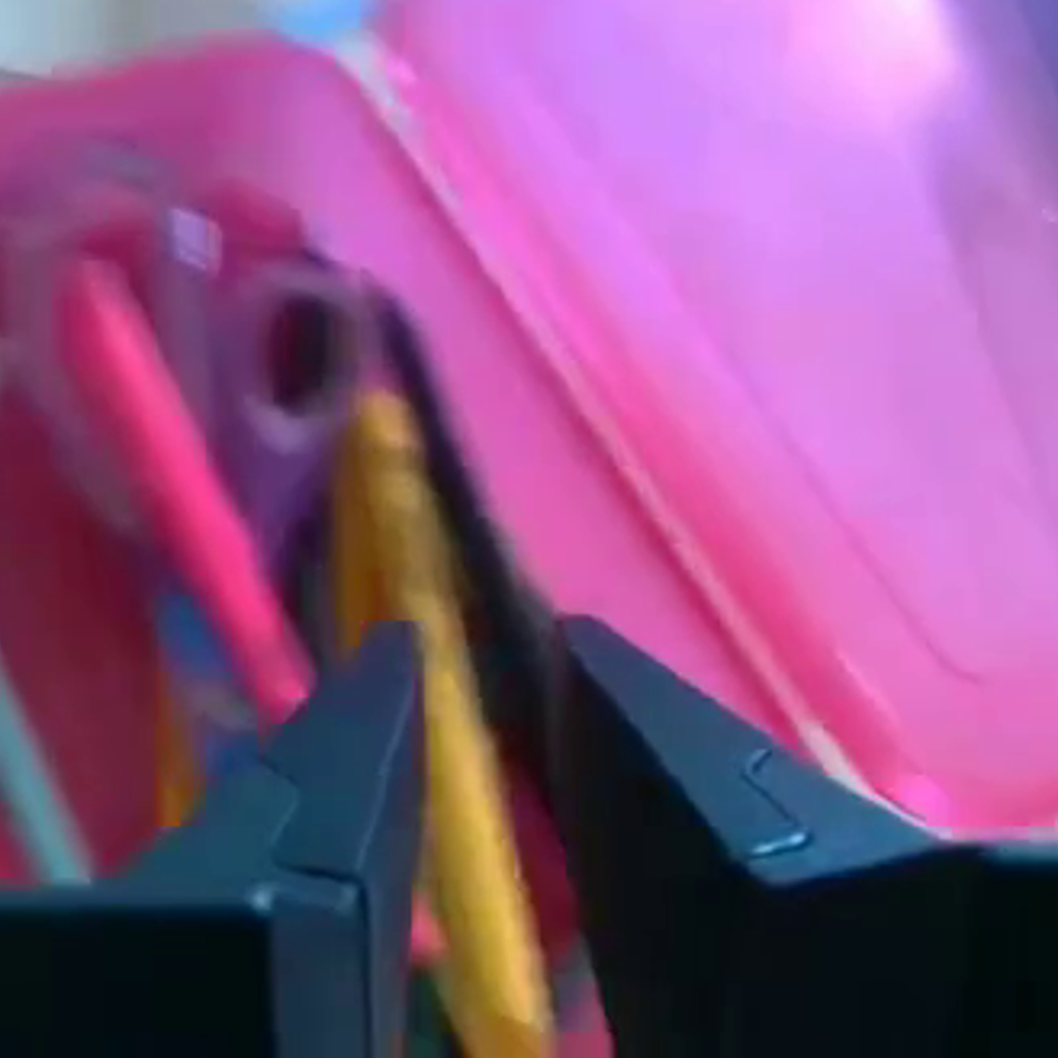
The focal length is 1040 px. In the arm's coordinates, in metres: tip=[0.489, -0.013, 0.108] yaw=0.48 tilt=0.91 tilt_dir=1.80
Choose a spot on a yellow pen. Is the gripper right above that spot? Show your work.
Yellow pen: at (493, 982)
Going straight down, the gripper lands at: (262, 837)
Offset right in the image ≈ 0.025 m
Offset up in the image ≈ -0.026 m
Image right, in the arm's axes = (cos(yaw), sin(yaw)) = (cos(0.48), sin(0.48)) = (0.887, 0.462)
Image up, in the arm's axes = (-sin(yaw), cos(yaw)) = (-0.462, 0.887)
Move = offset right * image right + offset up * image up = 0.025 * (0.887, 0.462) + (-0.026) * (-0.462, 0.887) = (0.034, -0.012) m
Target = tip + move = (0.489, -0.013) + (0.034, -0.012) = (0.523, -0.025) m
Distance to move = sqrt(0.034^2 + (-0.012)^2) = 0.036 m
Lined up (within 0.02 m)? 0.036 >= 0.02, so no
